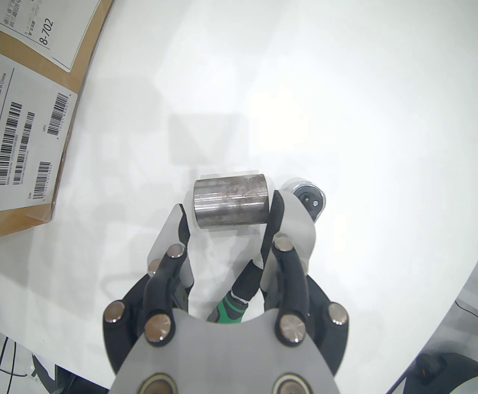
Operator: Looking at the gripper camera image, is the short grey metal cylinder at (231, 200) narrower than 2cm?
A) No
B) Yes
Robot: A) No
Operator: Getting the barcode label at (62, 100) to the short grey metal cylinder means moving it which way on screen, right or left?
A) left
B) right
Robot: B) right
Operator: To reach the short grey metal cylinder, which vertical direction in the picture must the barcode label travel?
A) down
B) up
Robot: A) down
